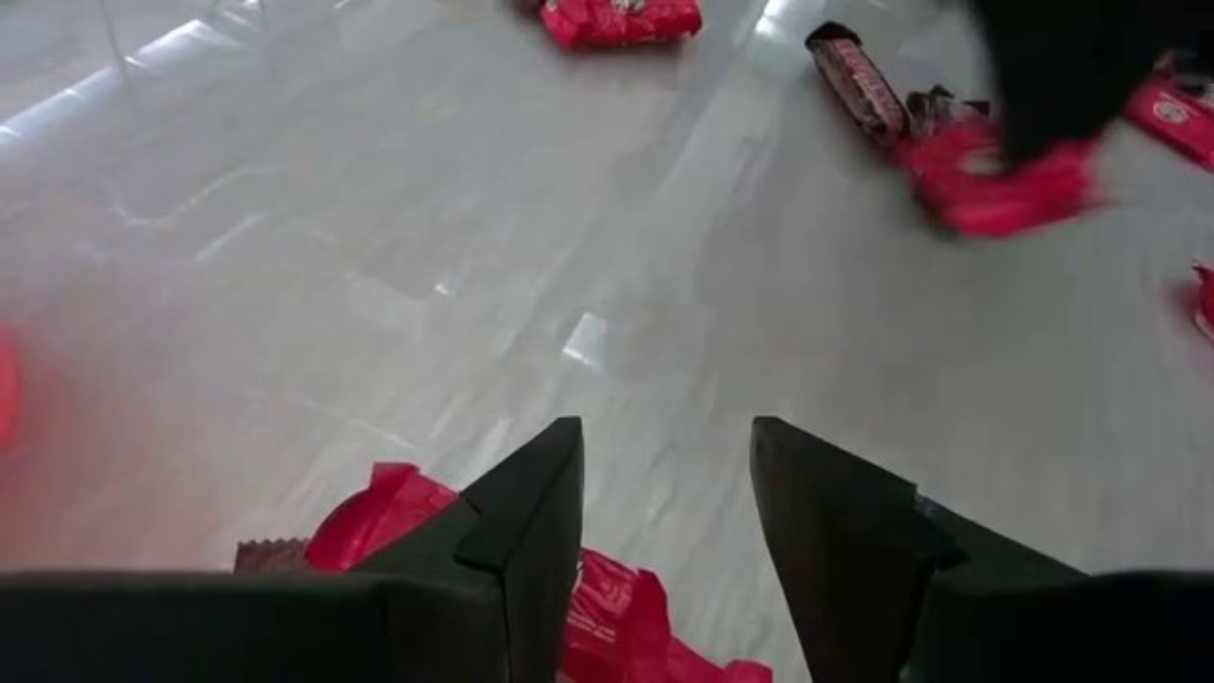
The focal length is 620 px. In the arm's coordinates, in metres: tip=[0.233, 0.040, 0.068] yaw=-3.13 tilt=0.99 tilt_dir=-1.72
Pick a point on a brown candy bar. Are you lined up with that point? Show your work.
Brown candy bar: at (858, 82)
Where the gripper would land if it went straight down: (593, 561)
Gap right in the picture ≈ 0.131 m
Gap up in the picture ≈ 0.245 m
Picture right, in the arm's axes = (cos(yaw), sin(yaw)) = (cos(-3.13), sin(-3.13)) = (-1.000, -0.012)
Picture up, in the arm's axes = (-sin(yaw), cos(yaw)) = (0.012, -1.000)
Move = gap right × picture right + gap up × picture up = 0.131 × (-1.000, -0.012) + 0.245 × (0.012, -1.000) = (-0.128, -0.247) m
Target = tip + move = (0.233, 0.040) + (-0.128, -0.247) = (0.105, -0.207) m
Length of the move = √((-0.128)² + (-0.247)²) = 0.278 m
Lined up (within 0.02 m)? 0.278 ≥ 0.02, so no
